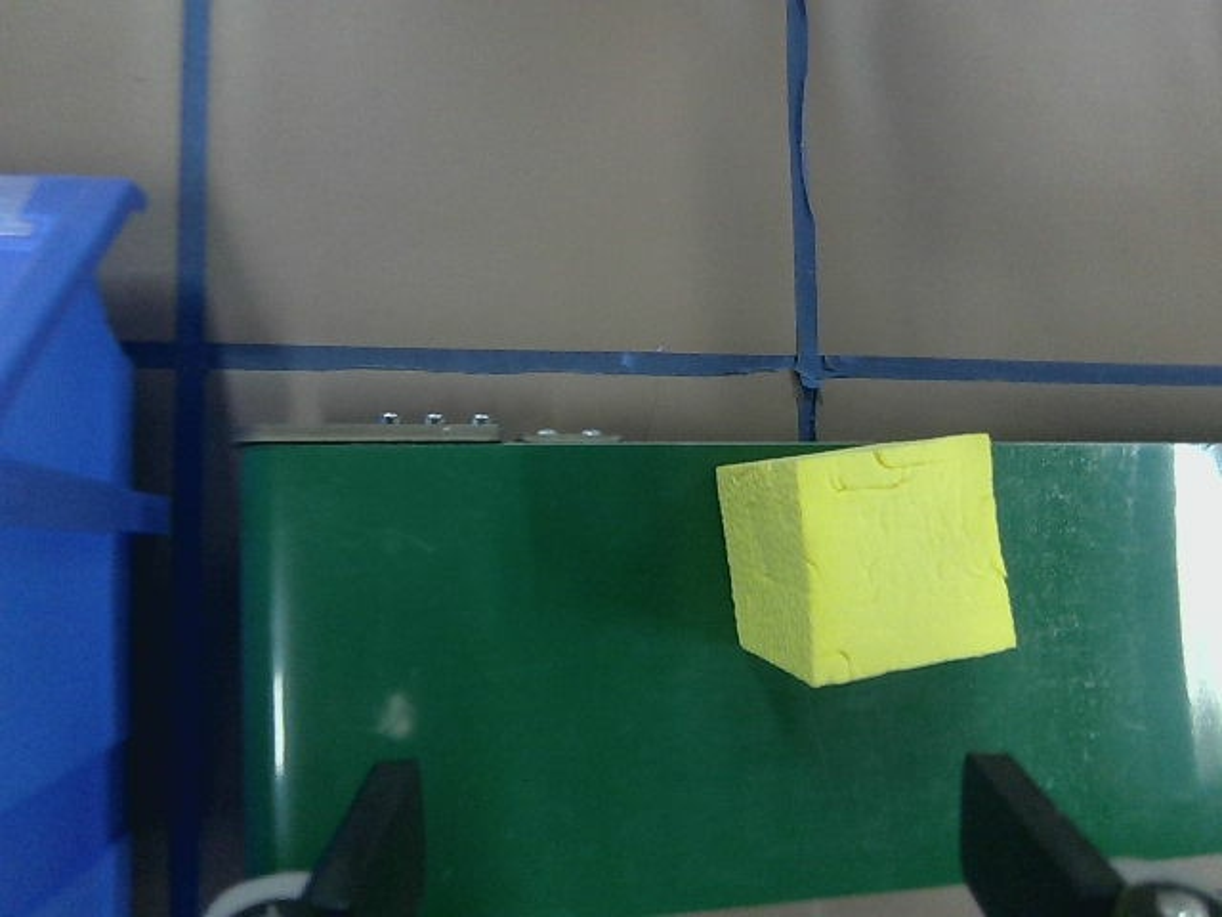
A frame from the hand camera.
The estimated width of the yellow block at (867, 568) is 5.4 centimetres.
